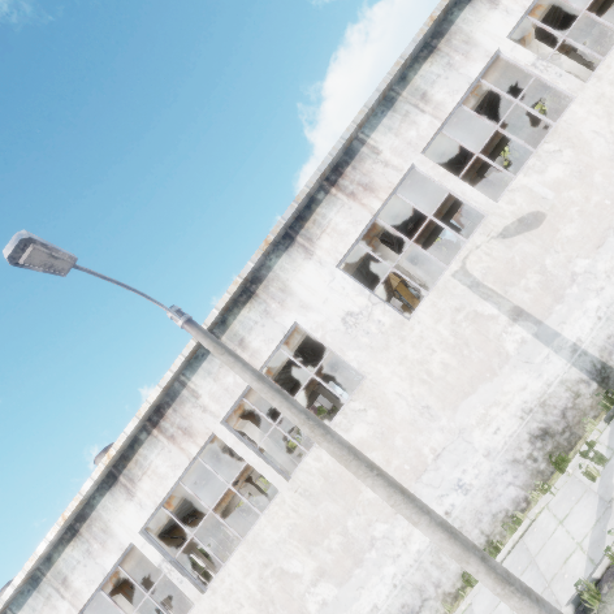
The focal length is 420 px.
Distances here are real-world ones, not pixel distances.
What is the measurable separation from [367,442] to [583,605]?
5.86 m

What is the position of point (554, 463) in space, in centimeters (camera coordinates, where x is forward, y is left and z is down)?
(995, -632, 399)

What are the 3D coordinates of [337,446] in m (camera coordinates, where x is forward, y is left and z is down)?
(7.15, -0.56, 2.42)

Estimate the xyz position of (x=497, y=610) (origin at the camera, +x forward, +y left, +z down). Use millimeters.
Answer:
(8682, -4193, 6660)

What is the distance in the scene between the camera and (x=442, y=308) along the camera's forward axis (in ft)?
37.0

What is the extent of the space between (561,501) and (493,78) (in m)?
13.7

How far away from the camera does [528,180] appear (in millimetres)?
10972

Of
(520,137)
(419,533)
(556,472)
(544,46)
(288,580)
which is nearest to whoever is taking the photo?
(556,472)

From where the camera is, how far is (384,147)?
39.6 feet

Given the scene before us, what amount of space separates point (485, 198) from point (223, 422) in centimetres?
1001

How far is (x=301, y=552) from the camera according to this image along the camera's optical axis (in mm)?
11667

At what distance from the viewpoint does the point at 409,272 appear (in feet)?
47.5

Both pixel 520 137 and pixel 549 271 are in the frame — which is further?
pixel 520 137

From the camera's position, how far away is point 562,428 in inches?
403

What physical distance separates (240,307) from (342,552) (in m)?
7.49

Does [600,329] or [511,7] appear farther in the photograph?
[511,7]

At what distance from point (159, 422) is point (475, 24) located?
49.3 feet

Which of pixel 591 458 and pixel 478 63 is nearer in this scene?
pixel 591 458

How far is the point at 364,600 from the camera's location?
1113cm

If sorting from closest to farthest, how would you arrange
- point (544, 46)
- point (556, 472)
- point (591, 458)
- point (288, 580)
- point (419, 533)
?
1. point (591, 458)
2. point (556, 472)
3. point (419, 533)
4. point (288, 580)
5. point (544, 46)

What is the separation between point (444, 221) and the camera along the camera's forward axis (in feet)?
95.8

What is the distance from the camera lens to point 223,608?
39.7ft

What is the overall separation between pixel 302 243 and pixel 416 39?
6662 millimetres
